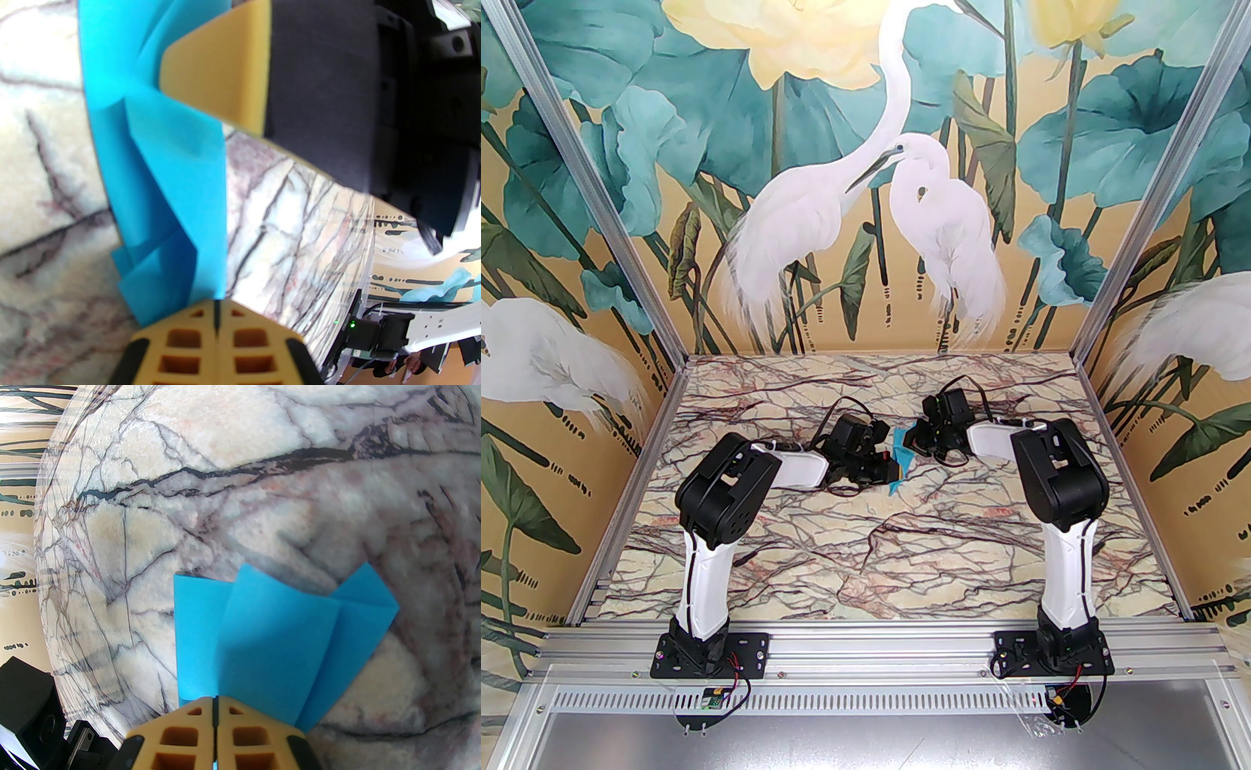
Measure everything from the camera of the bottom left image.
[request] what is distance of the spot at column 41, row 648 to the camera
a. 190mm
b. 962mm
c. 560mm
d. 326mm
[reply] c. 560mm
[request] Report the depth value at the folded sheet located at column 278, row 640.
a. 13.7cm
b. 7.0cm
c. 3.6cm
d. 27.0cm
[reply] b. 7.0cm
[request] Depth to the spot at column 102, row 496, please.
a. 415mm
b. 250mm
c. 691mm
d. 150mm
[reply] d. 150mm
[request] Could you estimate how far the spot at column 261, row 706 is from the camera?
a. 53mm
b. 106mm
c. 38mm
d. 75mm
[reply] d. 75mm
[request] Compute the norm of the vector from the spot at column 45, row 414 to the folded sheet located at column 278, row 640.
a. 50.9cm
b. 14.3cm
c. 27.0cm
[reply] a. 50.9cm
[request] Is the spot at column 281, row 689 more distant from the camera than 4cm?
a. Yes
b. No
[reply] a. Yes
